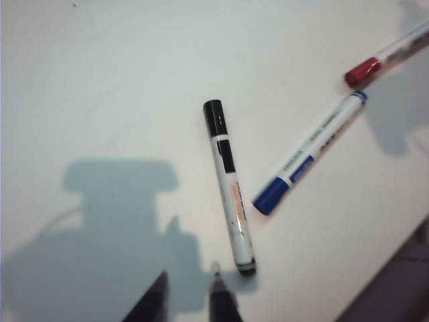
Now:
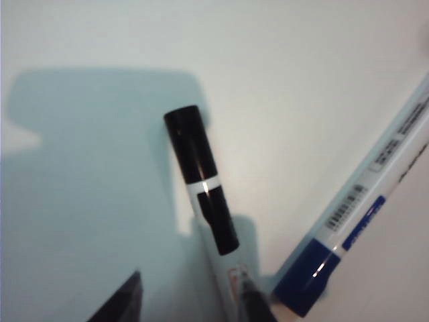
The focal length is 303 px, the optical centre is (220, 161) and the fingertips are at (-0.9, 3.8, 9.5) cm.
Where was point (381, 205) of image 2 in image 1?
[311, 161]
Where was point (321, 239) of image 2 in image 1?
[279, 176]
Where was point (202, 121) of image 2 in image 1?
[222, 108]
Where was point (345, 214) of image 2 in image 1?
[292, 163]
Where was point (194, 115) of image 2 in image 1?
[219, 103]
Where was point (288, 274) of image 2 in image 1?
[261, 193]
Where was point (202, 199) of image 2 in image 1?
[219, 144]
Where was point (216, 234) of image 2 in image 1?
[225, 162]
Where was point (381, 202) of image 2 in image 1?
[311, 159]
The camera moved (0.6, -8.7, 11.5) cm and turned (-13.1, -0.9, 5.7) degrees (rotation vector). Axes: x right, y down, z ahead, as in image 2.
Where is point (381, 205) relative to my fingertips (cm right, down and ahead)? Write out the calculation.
In image 1: (311, 161)
Lens distortion: small
With the camera's turn undone = (311, 161) rotated by (13.1, 0.9, -5.7) degrees = (315, 81)
Disparity in y = 81 - 205 = -124 px
Pixels from centre = 81 - 161 = -80 px
Depth = (focal length * move down - pixels from centre * move ahead) / disparity = (303 * (-8.7) - (-80) * 11.5) / (-124) = (-2636.1 - (-920)) / (-124) = -1716.1 / (-124) = 13.8 cm
Right of the camera = (x - centre x) * depth / focal length = (381 - 220) * 13.8 / 303 = 7.3 cm
Down from the camera = (y - centre y) * depth / focal length = (205 - 161) * 13.8 / 303 = 2.0 cm
Offset = (right, down, depth) - fingertips = (7.3, 2.0, 13.8) - (-0.9, 3.8, 9.5) = (8.2, -1.8, 4.3) cm
Would closing now pinch that exact spot? no
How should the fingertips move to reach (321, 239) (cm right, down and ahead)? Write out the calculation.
In image 1: (279, 176)
Lens distortion: small
With the camera's turn undone = (279, 176) rotated by (13.1, 0.9, -5.7) degrees = (283, 100)
Disparity in y = 100 - 239 = -139 px
Pixels from centre = 100 - 161 = -61 px
Depth = (focal length * move down - pixels from centre * move ahead) / disparity = (303 * (-8.7) - (-61) * 11.5) / (-139) = (-2636.1 - (-701.5)) / (-139) = -1934.6 / (-139) = 13.9 cm
Right of the camera = (x - centre x) * depth / focal length = (321 - 220) * 13.9 / 303 = 4.6 cm
Down from the camera = (y - centre y) * depth / focal length = (239 - 161) * 13.9 / 303 = 3.6 cm
Offset = (right, down, depth) - fingertips = (4.6, 3.6, 13.9) - (-0.9, 3.8, 9.5) = (5.5, -0.2, 4.4) cm
Would closing now pinch that exact spot? no
